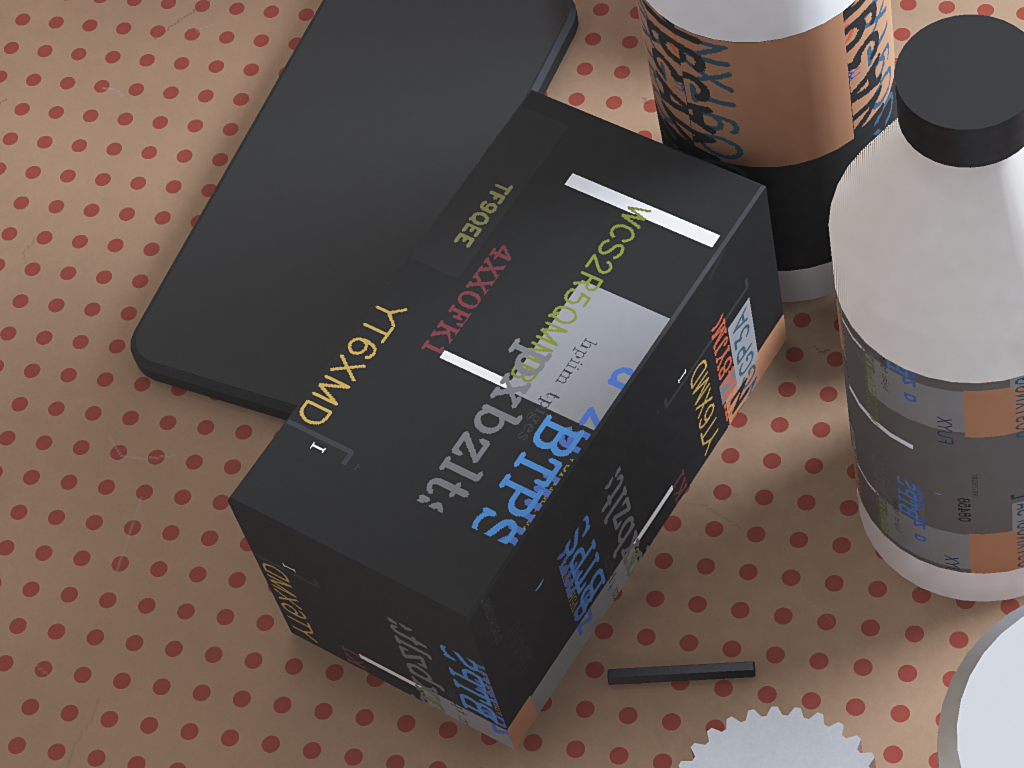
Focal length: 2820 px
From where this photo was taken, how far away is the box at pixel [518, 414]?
674mm
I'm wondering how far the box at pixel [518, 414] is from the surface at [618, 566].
63mm
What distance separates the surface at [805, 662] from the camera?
707mm
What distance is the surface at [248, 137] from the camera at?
814mm
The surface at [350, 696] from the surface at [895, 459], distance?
156mm
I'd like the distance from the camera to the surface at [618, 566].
717mm
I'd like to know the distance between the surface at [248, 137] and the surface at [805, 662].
232mm
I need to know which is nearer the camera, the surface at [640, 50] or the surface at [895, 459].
the surface at [895, 459]
